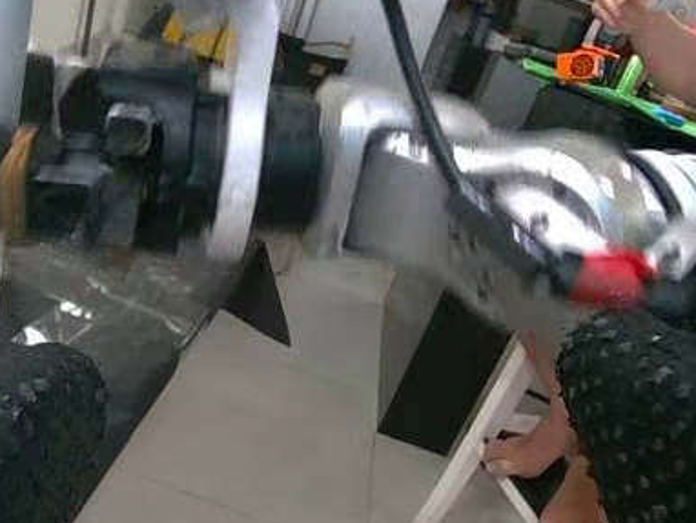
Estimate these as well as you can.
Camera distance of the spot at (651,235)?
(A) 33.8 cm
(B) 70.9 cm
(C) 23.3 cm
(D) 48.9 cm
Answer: (C)
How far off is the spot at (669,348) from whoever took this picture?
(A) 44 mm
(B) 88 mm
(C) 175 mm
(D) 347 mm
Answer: (B)
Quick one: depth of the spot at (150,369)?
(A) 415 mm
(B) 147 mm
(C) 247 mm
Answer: (A)
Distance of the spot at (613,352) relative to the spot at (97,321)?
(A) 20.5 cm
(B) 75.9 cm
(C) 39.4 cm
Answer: (C)
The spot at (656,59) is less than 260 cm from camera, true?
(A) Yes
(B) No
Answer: (A)
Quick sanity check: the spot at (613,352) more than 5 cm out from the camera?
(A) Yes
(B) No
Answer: (A)
